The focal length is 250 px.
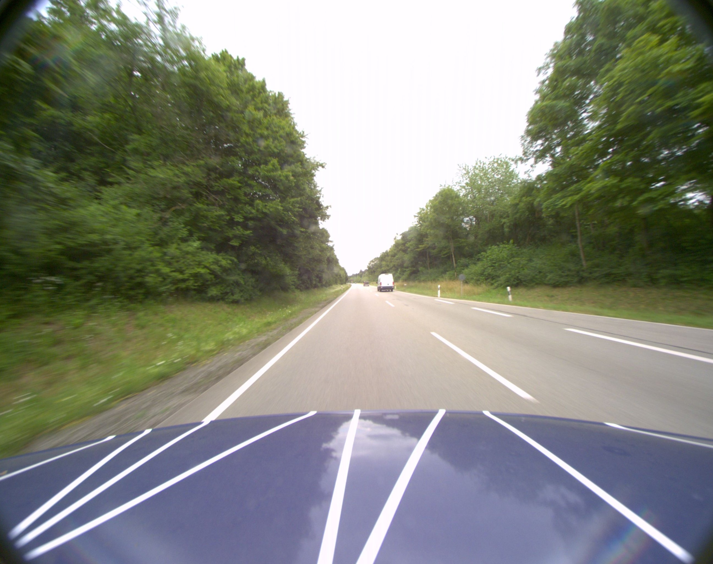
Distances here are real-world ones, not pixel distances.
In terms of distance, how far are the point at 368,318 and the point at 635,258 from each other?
15252 mm

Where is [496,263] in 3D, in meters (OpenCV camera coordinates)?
(13.56, -2.09, 24.43)

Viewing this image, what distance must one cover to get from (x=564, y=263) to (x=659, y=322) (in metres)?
10.3

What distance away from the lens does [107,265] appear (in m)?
7.23

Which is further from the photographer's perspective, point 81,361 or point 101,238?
point 101,238

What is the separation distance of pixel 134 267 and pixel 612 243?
25565 mm

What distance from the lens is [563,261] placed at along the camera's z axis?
17587 millimetres

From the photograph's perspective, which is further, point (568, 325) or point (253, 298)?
point (253, 298)

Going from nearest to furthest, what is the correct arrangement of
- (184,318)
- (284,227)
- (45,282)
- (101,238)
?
(45,282) < (101,238) < (184,318) < (284,227)

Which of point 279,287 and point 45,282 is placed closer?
point 45,282

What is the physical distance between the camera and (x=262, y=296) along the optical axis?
729 inches

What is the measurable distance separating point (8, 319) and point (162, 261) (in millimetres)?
4830

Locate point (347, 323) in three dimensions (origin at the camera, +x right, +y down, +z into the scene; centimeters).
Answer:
(-39, 154, 985)

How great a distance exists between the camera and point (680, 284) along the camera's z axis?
11.4m

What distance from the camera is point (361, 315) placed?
40.3ft

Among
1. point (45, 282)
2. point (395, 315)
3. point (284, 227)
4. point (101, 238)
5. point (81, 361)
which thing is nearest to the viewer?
point (81, 361)

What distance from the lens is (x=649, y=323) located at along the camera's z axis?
811 centimetres

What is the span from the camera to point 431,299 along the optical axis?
19.9 meters

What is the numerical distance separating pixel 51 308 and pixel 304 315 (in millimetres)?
8548

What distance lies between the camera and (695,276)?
35.9 ft

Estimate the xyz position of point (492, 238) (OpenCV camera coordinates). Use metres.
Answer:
(19.61, -6.68, 36.53)

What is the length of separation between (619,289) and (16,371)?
22.1m

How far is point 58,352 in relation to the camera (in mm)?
5316
